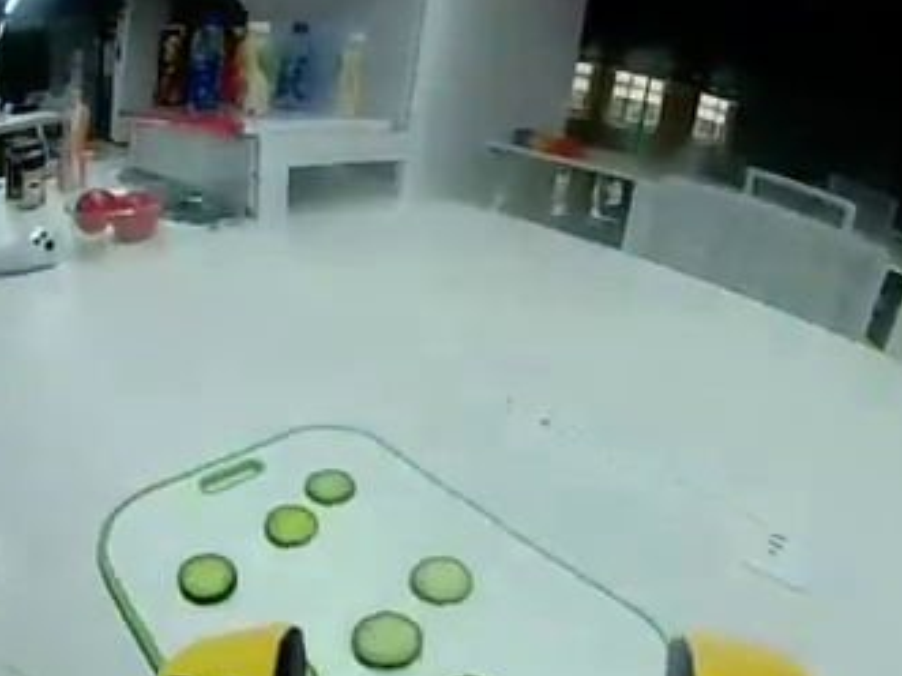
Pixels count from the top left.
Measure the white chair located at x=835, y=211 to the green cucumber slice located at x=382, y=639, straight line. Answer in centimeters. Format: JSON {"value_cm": 199.4}
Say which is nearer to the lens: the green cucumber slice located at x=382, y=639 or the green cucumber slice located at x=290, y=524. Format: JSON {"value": "green cucumber slice located at x=382, y=639"}
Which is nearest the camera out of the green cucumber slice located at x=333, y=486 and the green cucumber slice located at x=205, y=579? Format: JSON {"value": "green cucumber slice located at x=205, y=579"}
